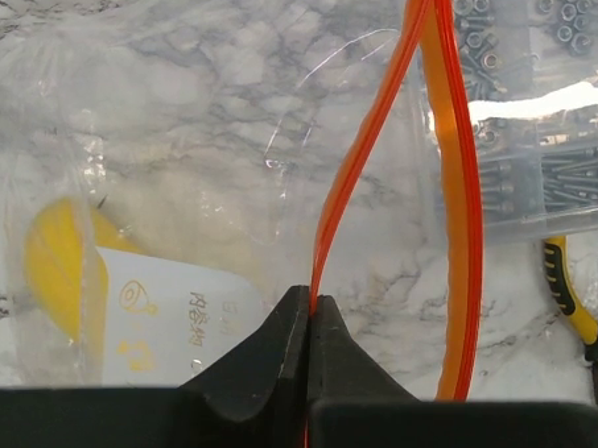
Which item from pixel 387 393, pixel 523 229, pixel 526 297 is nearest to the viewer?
pixel 387 393

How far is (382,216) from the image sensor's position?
1.077 ft

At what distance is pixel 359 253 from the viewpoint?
331mm

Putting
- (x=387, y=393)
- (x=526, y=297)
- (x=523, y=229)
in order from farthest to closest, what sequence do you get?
(x=526, y=297) > (x=523, y=229) > (x=387, y=393)

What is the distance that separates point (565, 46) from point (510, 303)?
6.56 inches

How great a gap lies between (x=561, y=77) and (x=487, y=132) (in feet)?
0.188

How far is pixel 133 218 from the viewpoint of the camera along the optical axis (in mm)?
328

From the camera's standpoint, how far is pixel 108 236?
1.067ft

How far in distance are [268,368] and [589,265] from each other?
0.318m

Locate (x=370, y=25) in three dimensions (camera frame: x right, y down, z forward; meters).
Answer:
(0.044, -0.121, 0.316)

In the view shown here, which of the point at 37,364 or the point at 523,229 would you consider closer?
the point at 523,229

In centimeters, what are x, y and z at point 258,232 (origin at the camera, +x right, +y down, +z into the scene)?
(-2.5, 0.6, 32.9)

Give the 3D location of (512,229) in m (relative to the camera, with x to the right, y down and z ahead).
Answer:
(0.134, 0.004, 0.316)

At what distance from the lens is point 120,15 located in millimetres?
315

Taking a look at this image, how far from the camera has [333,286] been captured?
33.3cm

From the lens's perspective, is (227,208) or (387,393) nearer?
(387,393)

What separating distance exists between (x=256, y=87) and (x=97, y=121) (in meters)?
0.099

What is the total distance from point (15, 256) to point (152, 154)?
10.7 centimetres

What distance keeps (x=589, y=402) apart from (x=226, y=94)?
320mm

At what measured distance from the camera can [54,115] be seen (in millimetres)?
321

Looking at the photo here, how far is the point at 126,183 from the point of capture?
12.81 inches

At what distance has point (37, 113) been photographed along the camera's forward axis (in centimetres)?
32.1

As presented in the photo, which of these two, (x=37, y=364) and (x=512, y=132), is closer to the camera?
(x=512, y=132)
